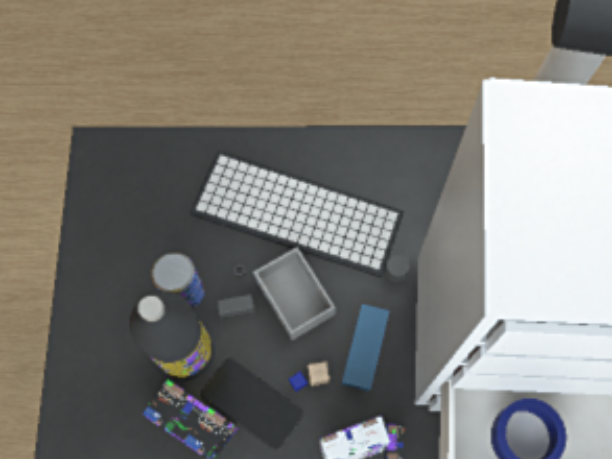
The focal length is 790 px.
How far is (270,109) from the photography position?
2.369 m

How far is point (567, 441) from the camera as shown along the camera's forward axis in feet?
3.814

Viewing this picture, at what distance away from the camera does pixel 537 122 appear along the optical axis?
80.9 cm

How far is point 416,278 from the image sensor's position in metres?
1.398

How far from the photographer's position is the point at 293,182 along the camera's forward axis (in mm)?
1447

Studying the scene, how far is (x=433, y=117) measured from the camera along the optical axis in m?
2.352

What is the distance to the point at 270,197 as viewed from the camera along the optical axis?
1442 mm

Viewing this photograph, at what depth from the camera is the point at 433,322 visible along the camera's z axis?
3.737 feet

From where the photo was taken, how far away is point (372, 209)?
1426 mm
